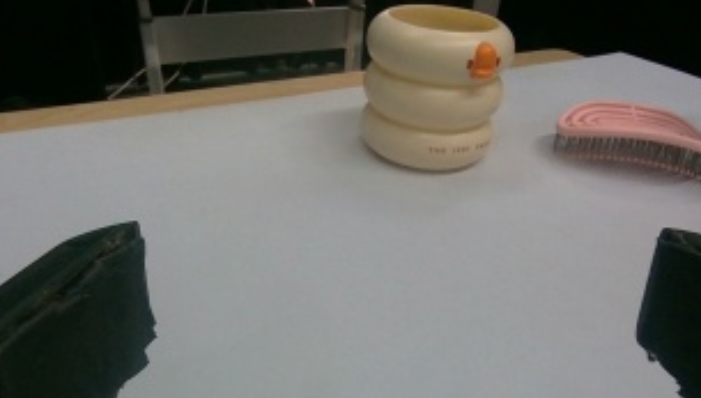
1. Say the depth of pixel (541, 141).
0.433 meters
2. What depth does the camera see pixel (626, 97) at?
0.542 meters
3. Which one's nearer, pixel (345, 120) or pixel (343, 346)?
pixel (343, 346)
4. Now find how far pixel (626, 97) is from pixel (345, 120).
0.318 meters
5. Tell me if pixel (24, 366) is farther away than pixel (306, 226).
nope
